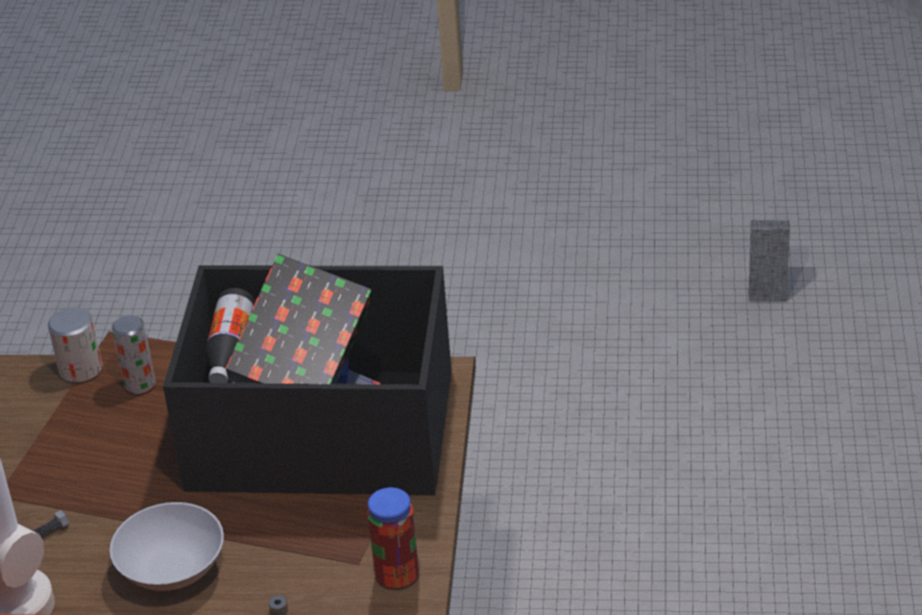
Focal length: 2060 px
**Question:** Depth estimate for the bolt at (53,524), please. I need it in meters. Roughly is fine.
**Answer:** 3.2 m

**Question:** If you measured straight from the jar at (393,537) to the can at (75,344) with a ruler, what would you get in meters? Roughly is fine.
**Answer:** 0.7 m

**Question:** Guess how far the spot at pixel (800,537) is from the lens. I need it in meters. Roughly is fine.
**Answer:** 4.1 m

**Question:** Quick check: how far is the bolt at (53,524) from the spot at pixel (800,537) in meters? Roughly is fine.
**Answer:** 1.6 m

